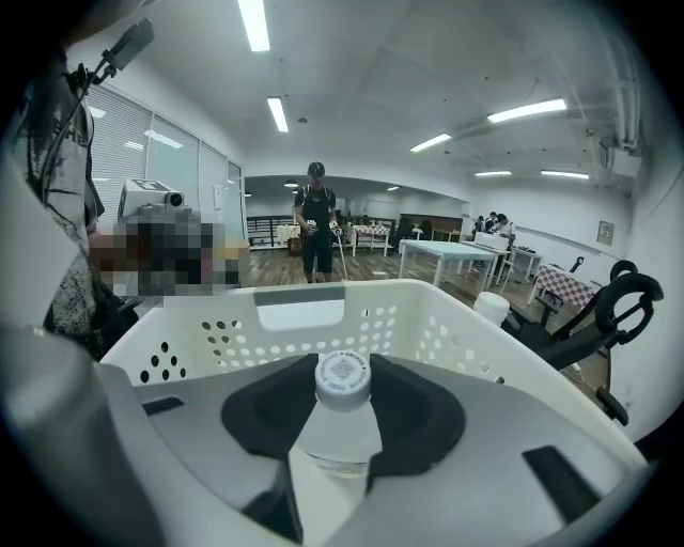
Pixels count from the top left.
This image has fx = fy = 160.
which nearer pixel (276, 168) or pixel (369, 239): Pixel (276, 168)
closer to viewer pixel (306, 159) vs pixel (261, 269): Pixel (261, 269)
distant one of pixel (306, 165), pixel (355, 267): Pixel (306, 165)
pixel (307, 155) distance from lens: 3.8 metres
